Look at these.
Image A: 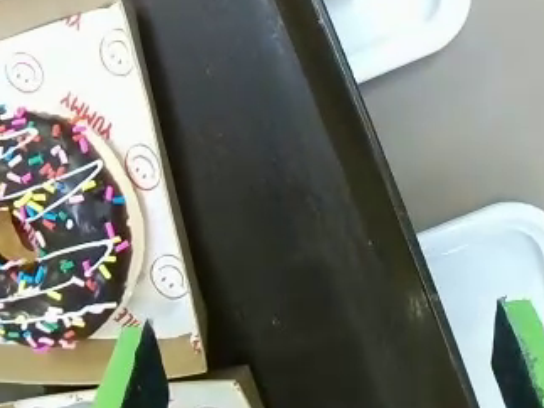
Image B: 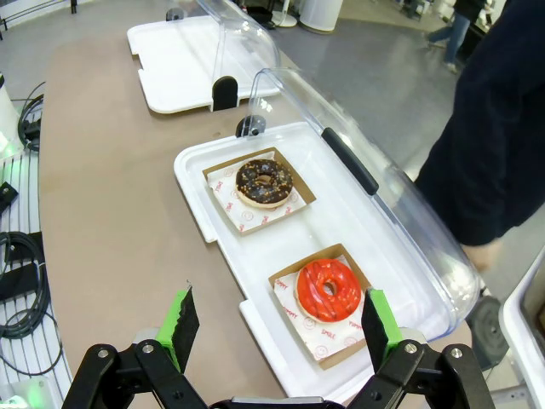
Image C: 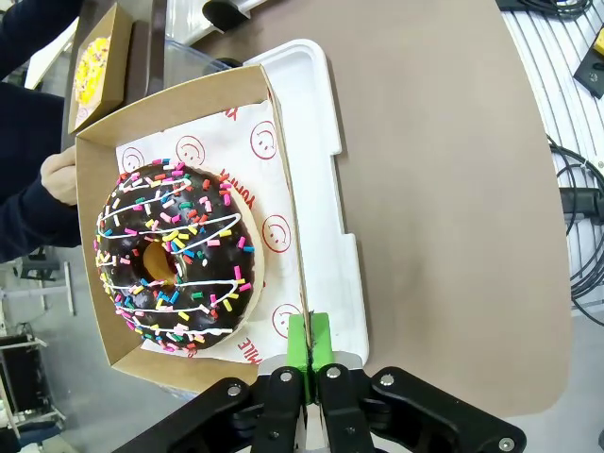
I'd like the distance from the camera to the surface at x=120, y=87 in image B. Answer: Along the camera's viewing axis, the surface at x=120, y=87 in image B is 24.2 inches out.
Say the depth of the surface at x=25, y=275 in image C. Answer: The distance between the lens and the surface at x=25, y=275 in image C is 100.0 inches.
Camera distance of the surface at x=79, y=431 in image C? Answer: From where the picture was taken, the surface at x=79, y=431 in image C is about 113.0 inches away.
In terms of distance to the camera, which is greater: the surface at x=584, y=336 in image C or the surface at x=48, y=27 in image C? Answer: Of the surface at x=584, y=336 in image C and the surface at x=48, y=27 in image C, the more distant from the viewpoint is the surface at x=48, y=27 in image C.
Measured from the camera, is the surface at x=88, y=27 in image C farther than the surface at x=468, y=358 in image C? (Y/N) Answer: Y
